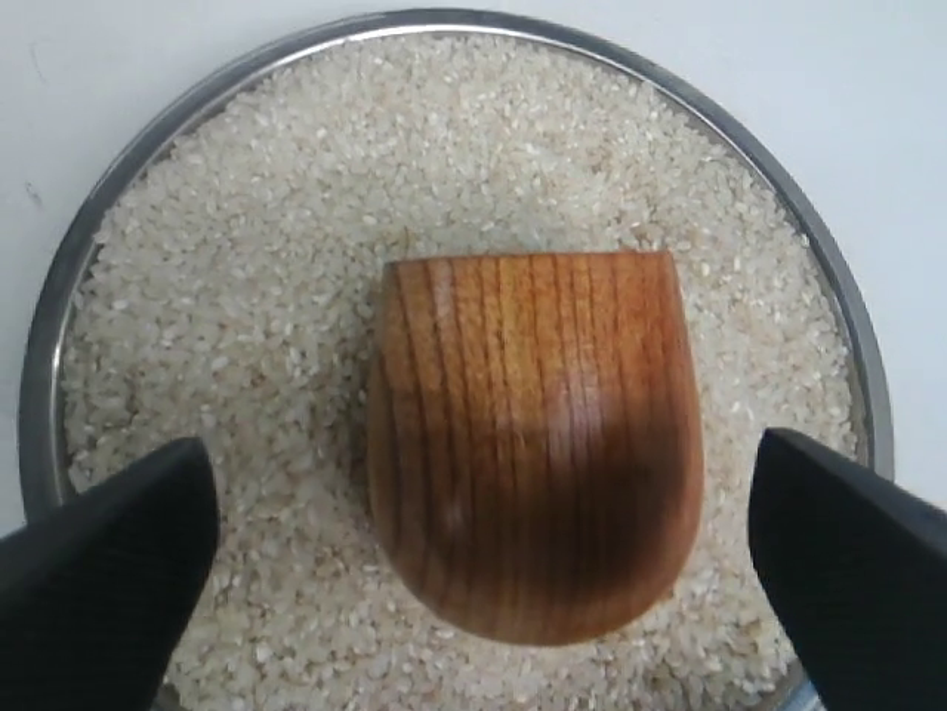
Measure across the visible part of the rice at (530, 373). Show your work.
True span ≈ 20.8 cm
Edge pixels: (64, 373), (847, 373)
Span in the image = 847 − 64 = 783 px
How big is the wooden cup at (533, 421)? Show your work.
True span ≈ 7.3 cm
Edge pixels: (529, 253), (540, 644)
Span in the image = √((540 − 529)² + (644 − 253)²) = 391 px
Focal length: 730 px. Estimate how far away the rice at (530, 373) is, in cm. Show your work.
Distance from the camera = focal length × true span / span in the image = 730 × 20.8 / 783 = 19.4 cm
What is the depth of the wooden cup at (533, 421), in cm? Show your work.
Distance from the camera = focal length × true span / span in the image = 730 × 7.3 / 391 = 13.6 cm
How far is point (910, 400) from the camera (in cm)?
24.5
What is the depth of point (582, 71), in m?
0.229
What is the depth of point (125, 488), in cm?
8.9
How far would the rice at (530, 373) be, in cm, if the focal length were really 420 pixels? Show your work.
Distance from the camera = focal length × true span / span in the image = 420 × 20.8 / 783 = 11.2 cm
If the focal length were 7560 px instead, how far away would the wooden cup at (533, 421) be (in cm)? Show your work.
Distance from the camera = focal length × true span / span in the image = 7560 × 7.3 / 391 = 141.1 cm
